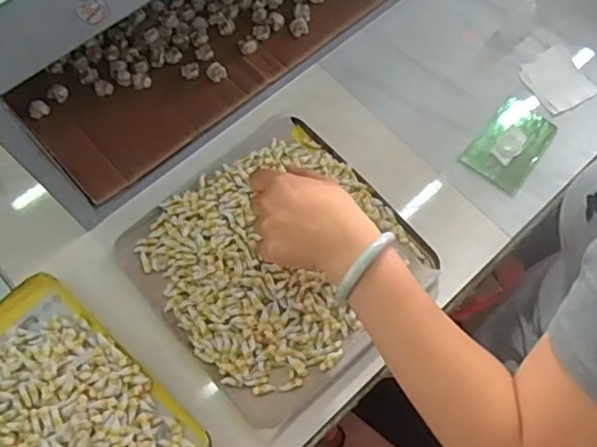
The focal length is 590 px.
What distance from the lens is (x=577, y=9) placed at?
69.5 cm

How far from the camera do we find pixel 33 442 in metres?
0.505

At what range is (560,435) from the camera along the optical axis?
1.270ft

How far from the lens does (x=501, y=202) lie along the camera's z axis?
0.602m

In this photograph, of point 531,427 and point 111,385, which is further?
point 111,385

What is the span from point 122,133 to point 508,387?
0.449 metres

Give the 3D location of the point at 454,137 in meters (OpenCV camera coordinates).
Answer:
(0.169, -0.094, 0.629)

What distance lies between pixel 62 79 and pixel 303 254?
14.58 inches

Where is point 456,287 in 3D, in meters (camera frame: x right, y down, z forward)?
(0.157, 0.063, 0.576)

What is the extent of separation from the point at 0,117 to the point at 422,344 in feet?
1.124

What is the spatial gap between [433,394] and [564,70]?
43.6 centimetres

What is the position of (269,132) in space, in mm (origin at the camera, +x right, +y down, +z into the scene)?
(-31, -97, 631)

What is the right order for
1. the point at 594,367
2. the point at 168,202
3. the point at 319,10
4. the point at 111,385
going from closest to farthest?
the point at 594,367, the point at 111,385, the point at 168,202, the point at 319,10

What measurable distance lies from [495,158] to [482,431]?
308 mm

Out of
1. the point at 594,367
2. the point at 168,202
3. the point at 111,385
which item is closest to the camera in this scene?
the point at 594,367

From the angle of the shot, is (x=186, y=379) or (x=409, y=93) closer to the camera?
(x=186, y=379)

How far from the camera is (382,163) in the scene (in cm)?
62.2

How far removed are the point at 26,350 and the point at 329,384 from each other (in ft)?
0.905

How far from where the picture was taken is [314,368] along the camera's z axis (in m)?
0.544

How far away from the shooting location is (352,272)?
0.438 metres

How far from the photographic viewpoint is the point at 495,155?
616mm

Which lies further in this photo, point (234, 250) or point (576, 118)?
point (576, 118)

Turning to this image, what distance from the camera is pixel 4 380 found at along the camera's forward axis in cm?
52.6
